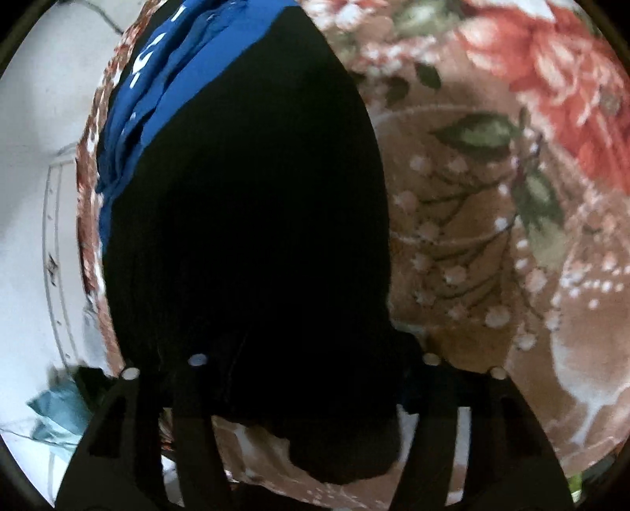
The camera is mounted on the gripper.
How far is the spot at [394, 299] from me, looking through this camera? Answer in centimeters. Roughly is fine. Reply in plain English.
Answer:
Relative to the camera, the spot at [394, 299] sits at a depth of 11 centimeters.
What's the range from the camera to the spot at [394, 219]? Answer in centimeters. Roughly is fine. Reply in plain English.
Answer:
In camera coordinates, the spot at [394, 219] has a depth of 10 centimeters.
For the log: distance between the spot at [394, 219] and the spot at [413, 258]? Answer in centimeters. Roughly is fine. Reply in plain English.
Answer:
The distance of the spot at [394, 219] from the spot at [413, 258] is about 2 centimeters.
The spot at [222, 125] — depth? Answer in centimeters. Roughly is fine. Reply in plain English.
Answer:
In this image, the depth of the spot at [222, 125] is roughly 14 centimeters.
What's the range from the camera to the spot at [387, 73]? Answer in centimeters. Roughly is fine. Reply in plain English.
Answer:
The estimated depth of the spot at [387, 73] from the camera is 10 centimeters.
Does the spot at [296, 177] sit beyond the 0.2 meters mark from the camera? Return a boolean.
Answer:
False
